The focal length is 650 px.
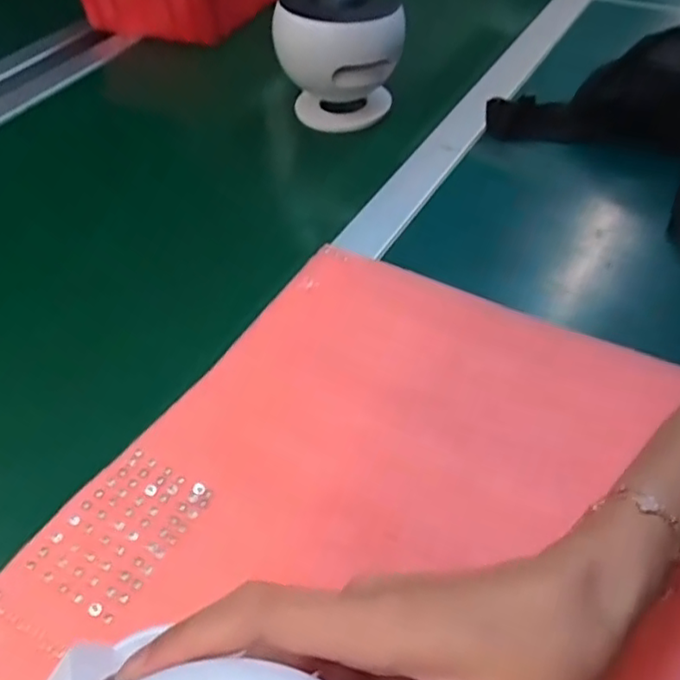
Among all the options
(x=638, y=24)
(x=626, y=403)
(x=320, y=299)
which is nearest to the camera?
(x=626, y=403)

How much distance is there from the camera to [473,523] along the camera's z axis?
325mm

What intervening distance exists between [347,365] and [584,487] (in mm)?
147

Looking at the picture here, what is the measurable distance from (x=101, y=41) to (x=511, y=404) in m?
0.72

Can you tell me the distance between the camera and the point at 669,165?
0.55 metres

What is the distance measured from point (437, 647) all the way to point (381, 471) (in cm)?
16.0

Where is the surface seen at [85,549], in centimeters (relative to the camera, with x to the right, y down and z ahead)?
(-12.7, 10.5, 32.9)

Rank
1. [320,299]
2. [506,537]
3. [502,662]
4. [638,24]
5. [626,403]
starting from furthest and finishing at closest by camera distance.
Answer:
[638,24], [320,299], [626,403], [506,537], [502,662]

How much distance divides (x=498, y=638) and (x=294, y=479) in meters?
0.17

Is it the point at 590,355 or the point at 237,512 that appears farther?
the point at 590,355

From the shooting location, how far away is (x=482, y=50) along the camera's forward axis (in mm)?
1133

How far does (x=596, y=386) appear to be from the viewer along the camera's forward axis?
14.71 inches

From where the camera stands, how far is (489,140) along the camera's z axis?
567 mm

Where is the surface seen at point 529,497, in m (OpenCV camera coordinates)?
(0.096, 0.080, 0.332)

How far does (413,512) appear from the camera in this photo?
1.077 ft

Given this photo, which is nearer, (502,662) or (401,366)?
(502,662)

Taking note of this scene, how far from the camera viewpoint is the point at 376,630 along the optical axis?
18.9 centimetres

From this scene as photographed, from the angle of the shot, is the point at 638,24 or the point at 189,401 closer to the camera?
the point at 189,401

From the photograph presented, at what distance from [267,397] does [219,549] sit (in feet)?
0.30

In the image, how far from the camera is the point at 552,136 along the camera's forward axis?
0.56 m

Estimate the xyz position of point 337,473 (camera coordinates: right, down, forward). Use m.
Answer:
(-0.001, 0.071, 0.348)

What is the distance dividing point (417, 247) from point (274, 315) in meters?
0.20

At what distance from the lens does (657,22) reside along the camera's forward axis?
0.77 m
